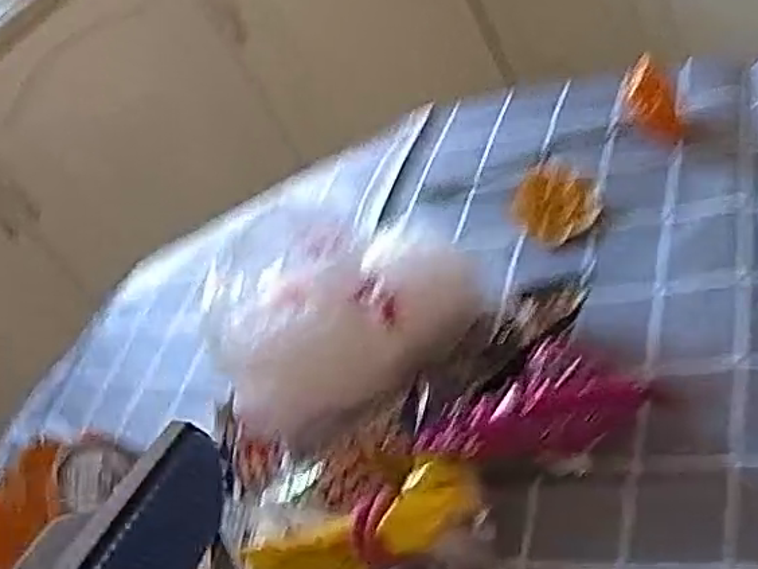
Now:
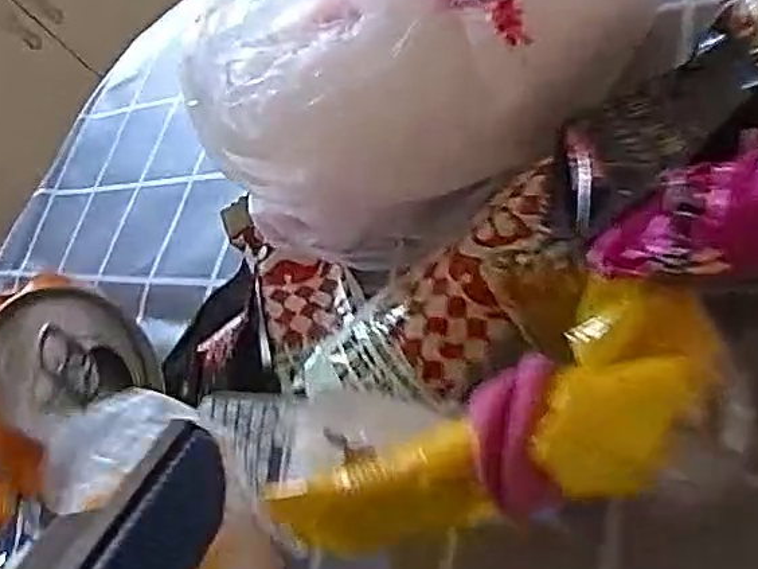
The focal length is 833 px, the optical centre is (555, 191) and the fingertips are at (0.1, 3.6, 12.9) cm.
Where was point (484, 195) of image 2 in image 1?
[370, 409]
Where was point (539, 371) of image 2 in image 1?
[387, 494]
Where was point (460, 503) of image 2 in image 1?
[344, 563]
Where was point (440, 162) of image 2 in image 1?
[347, 388]
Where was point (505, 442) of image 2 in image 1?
[365, 526]
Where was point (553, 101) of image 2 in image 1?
[414, 360]
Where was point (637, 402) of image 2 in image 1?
[431, 508]
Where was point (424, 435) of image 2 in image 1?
[326, 522]
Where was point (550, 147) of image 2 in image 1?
[409, 384]
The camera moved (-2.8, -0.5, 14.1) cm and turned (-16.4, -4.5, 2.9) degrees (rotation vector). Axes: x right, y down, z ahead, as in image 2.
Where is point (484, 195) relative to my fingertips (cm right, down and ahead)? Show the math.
Match in image 1: (370, 409)
Lens distortion: too large to triangulate
Depth ≈ 18.4 cm
Right of the camera = (x - centre x) · depth / focal length = (484 - 555) · 18.4 / 833 = -1.6 cm
Down from the camera = (y - centre y) · depth / focal length = (195 - 191) · 18.4 / 833 = 0.1 cm
From the fingertips = (right, down, depth) - fingertips = (-1.6, 0.1, 18.4) - (0.1, 3.6, 12.9) = (-1.7, -3.5, 5.5) cm
Between the fingers? no
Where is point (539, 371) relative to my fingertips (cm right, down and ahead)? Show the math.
Match in image 1: (387, 494)
Lens distortion: too large to triangulate
Depth ≈ 13.0 cm
Right of the camera = (x - centre x) · depth / focal length = (539 - 555) · 13.0 / 833 = -0.2 cm
Down from the camera = (y - centre y) · depth / focal length = (371 - 191) · 13.0 / 833 = 2.8 cm
From the fingertips = (right, down, depth) - fingertips = (-0.2, 2.8, 13.0) - (0.1, 3.6, 12.9) = (-0.3, -0.8, 0.1) cm
Between the fingers? yes
